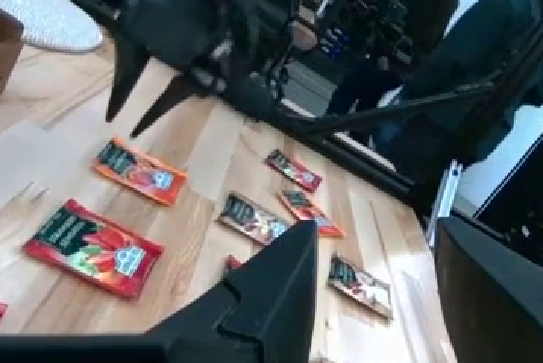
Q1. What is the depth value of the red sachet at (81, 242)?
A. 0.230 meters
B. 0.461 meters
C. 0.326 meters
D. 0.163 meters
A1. C

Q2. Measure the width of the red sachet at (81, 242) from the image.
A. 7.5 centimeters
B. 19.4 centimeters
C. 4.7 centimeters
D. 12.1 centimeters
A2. A

